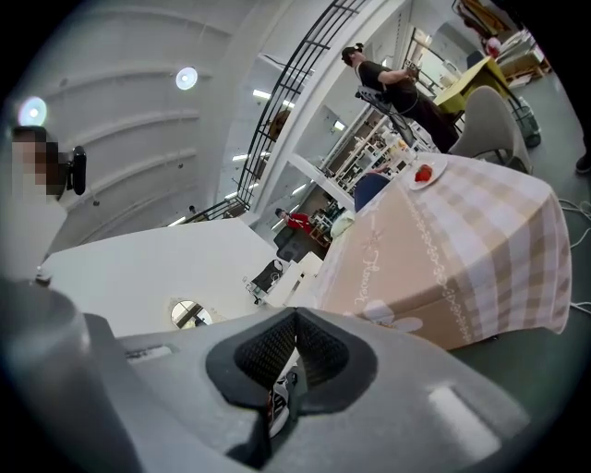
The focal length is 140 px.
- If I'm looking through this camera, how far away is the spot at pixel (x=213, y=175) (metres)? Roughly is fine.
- 4.46 metres
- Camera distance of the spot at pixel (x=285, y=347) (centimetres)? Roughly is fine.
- 9 centimetres
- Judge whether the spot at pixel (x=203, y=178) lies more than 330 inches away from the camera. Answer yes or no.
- no
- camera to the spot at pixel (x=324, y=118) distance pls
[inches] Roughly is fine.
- 110 inches
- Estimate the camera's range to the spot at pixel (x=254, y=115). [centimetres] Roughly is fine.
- 325 centimetres
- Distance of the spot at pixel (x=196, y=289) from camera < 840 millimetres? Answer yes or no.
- no
